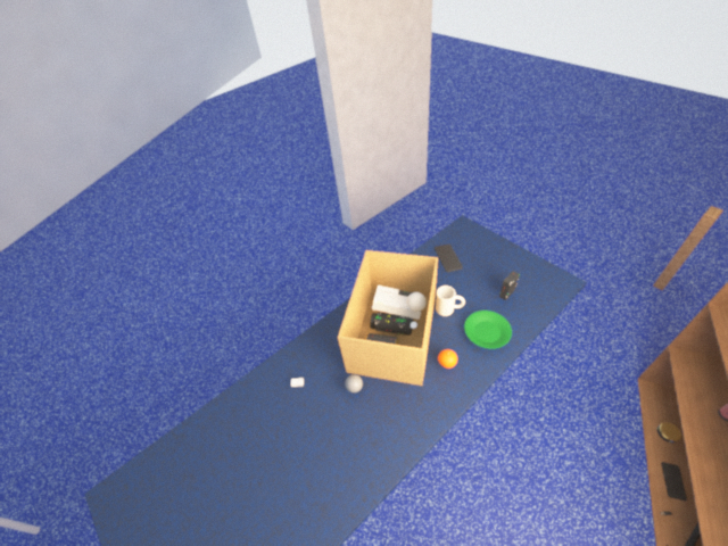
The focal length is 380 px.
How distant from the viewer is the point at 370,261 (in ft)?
4.72

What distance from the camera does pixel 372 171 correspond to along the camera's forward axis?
9.054ft

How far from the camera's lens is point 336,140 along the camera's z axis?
244.2cm

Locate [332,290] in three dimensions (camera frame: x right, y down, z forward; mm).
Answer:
(-209, 118, 2567)

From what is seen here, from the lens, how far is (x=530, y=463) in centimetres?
176.2

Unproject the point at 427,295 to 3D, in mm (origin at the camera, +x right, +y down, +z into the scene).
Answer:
(248, 87, 1508)

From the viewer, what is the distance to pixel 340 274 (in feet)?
8.72

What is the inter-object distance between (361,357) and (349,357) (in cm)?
4.1

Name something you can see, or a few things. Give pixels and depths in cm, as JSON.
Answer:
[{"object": "phone", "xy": [448, 257], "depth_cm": 163.9}, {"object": "mug", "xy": [446, 305], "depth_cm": 140.3}, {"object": "plate", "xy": [488, 329], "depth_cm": 138.8}, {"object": "box", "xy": [394, 302], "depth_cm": 137.5}]

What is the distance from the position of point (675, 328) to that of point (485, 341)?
5.076ft

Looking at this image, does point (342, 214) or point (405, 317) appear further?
point (342, 214)

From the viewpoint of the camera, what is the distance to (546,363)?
2.08 meters

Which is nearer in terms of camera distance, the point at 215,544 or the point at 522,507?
the point at 215,544

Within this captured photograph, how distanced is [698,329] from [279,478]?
1.76m

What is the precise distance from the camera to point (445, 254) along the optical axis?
1654 mm

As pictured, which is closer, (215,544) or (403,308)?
(215,544)

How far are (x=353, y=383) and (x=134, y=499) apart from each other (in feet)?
2.32

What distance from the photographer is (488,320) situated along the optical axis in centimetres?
141.2
